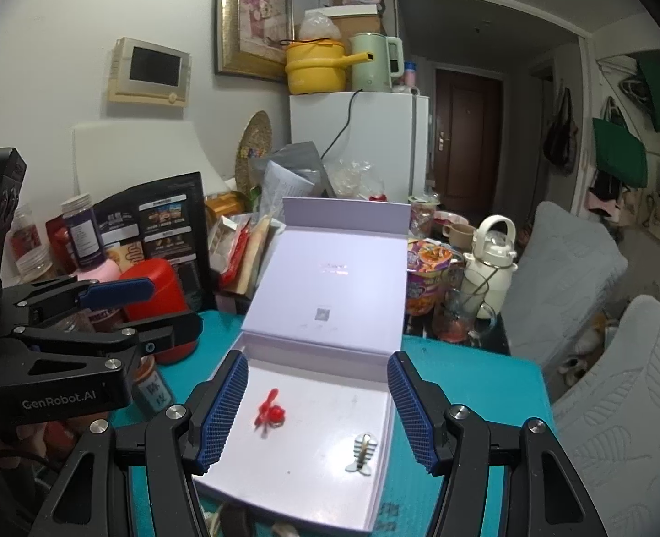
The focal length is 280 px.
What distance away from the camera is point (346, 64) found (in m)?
0.774

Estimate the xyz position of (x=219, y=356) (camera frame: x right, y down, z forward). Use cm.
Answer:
(-17.4, 13.7, 40.5)

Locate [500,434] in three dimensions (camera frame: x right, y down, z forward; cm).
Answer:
(5.2, 4.9, 6.3)

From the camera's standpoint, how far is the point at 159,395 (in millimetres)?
282

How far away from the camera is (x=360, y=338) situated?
35.7cm

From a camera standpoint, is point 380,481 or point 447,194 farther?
point 447,194

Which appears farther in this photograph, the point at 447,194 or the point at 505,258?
the point at 447,194

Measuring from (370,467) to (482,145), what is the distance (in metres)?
3.884

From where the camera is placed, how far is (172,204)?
1.327 feet

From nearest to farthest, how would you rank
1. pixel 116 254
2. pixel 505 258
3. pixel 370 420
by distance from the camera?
pixel 370 420 → pixel 116 254 → pixel 505 258

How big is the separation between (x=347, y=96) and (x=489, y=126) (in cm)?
312.8

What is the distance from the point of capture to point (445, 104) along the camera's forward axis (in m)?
2.997

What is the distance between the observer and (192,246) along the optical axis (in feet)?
1.417

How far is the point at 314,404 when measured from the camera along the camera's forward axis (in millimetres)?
336

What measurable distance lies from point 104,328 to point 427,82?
3876 mm

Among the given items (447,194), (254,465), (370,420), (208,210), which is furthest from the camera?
(447,194)

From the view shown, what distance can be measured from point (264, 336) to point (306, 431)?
14.2 cm

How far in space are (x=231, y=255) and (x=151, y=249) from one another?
0.470ft

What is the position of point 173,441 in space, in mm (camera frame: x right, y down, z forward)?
(-42, 46, 56)

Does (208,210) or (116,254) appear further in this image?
(208,210)

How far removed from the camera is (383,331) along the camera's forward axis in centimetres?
35.9

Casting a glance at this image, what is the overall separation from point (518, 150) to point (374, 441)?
348.1 cm

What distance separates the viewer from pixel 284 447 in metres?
0.278
